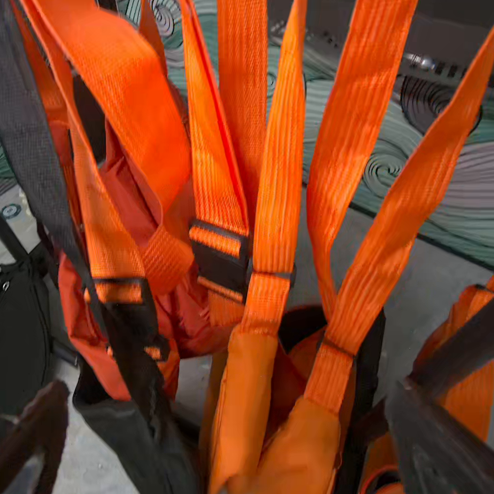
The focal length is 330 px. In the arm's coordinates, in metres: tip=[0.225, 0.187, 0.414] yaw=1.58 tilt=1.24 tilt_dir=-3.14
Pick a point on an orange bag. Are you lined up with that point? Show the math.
Orange bag: pixel (291, 439)
Where the gripper would land if lowered straight down: (216, 493)
Gap right in the image ≈ 0.052 m
Gap up in the image ≈ 0.027 m
Image right, in the arm's axes = (cos(yaw), sin(yaw)) = (cos(1.58), sin(1.58)) = (-0.009, 1.000)
Image up, in the arm's axes = (-sin(yaw), cos(yaw)) = (-1.000, -0.009)
Move = gap right × image right + gap up × image up = 0.052 × (-0.009, 1.000) + 0.027 × (-1.000, -0.009) = (-0.027, 0.052) m
Goal = tip + move = (0.225, 0.187) + (-0.027, 0.052) = (0.198, 0.239) m
Length of the move = √((-0.027)² + 0.052²) = 0.059 m
Lined up (within 0.02 m)? 0.059 ≥ 0.02, so no
